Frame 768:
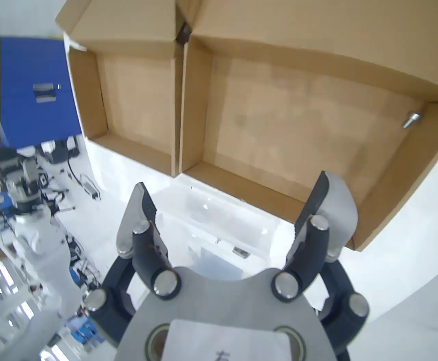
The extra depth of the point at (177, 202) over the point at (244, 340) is 13.5 inches.
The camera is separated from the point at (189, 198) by 16.5 inches.
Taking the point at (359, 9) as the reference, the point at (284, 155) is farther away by 5.4 inches.
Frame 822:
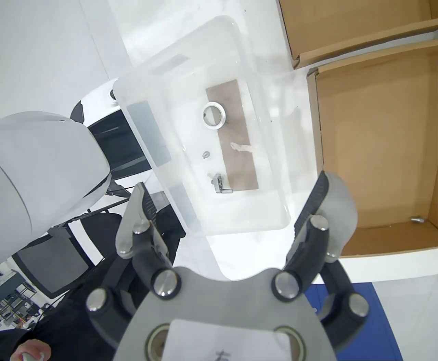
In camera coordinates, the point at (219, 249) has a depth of 17.9 inches.
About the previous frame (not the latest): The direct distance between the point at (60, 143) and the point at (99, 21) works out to 85.0 inches.
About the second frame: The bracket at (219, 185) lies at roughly 13.7 inches from the camera.
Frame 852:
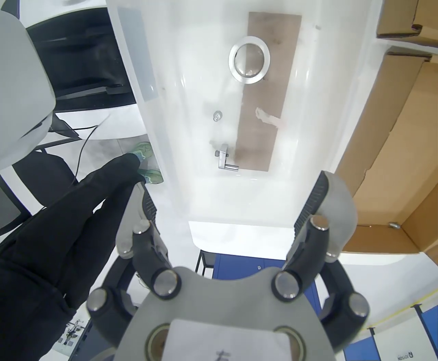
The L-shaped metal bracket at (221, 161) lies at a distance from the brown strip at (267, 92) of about 4.7 inches.
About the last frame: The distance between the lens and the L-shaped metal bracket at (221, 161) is 10.6 inches.
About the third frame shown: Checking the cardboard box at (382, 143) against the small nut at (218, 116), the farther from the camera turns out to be the small nut.
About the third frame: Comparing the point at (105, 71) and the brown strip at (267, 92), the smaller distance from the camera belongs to the brown strip at (267, 92).
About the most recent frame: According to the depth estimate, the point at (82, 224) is 26.9 inches from the camera.
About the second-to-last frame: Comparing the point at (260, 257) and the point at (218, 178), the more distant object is the point at (260, 257).
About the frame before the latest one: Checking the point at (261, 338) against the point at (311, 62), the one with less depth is the point at (261, 338).
